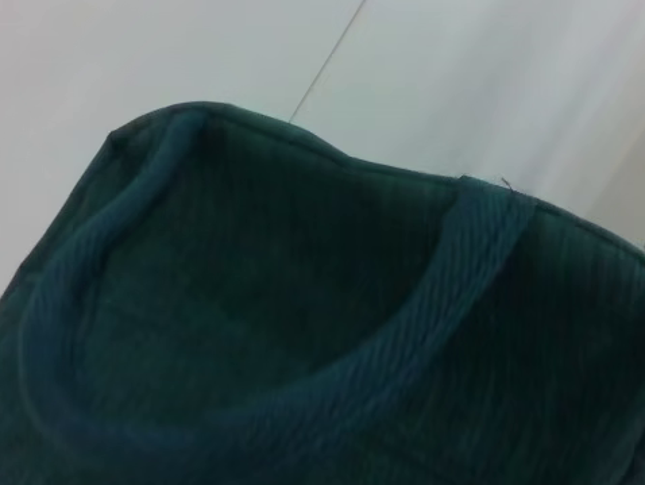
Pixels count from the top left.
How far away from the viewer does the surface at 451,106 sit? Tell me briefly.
Somewhere near 86.1 centimeters.
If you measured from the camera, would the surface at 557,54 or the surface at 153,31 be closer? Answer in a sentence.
The surface at 153,31 is in front.
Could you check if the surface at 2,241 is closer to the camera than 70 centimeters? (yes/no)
yes
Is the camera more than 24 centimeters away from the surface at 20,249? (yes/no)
yes
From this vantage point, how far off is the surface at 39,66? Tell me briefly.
Approximately 45.9 centimeters.
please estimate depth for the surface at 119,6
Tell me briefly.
Close to 47.7 centimeters.
